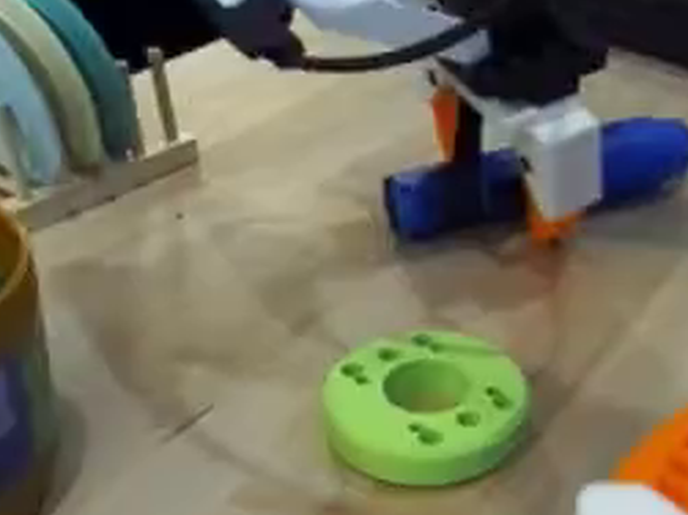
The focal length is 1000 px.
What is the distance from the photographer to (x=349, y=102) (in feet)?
2.467

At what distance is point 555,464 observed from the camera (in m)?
0.405

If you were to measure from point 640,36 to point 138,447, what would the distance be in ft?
1.864

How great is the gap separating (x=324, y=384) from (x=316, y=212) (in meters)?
0.196

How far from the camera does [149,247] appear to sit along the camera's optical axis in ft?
1.903

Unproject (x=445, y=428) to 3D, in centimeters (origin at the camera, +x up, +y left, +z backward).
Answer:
(-6.9, -4.0, -39.8)

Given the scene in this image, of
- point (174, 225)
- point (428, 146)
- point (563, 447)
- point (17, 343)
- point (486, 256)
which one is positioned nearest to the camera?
point (17, 343)

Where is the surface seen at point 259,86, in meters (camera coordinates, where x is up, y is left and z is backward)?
(0.126, 0.059, -0.787)

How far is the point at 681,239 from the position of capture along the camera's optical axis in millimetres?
560

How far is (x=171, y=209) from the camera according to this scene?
62.1 centimetres

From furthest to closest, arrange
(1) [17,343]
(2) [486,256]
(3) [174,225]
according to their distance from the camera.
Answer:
(3) [174,225], (2) [486,256], (1) [17,343]

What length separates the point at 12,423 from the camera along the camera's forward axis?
1.217 ft

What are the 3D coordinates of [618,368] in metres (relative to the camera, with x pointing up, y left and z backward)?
(-0.052, -0.129, -0.458)

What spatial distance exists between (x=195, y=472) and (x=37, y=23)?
0.924 ft

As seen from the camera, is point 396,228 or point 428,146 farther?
point 428,146

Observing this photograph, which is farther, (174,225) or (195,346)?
(174,225)

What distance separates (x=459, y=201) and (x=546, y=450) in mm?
189

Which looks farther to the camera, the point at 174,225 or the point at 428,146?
the point at 428,146

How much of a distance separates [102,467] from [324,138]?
1.085ft

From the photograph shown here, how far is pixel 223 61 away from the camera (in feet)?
2.723

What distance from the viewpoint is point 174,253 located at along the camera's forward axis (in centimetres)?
57.5

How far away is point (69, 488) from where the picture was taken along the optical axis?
417 millimetres

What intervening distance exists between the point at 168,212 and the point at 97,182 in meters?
0.047
